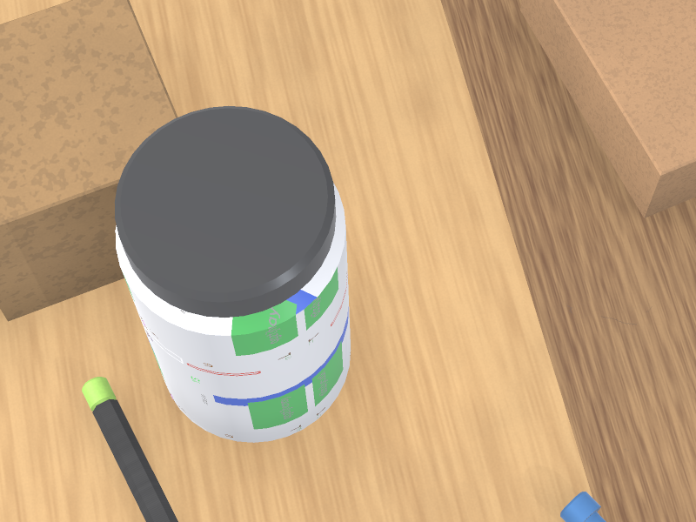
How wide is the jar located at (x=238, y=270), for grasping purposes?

For the jar located at (x=238, y=270), the width is 66 millimeters.

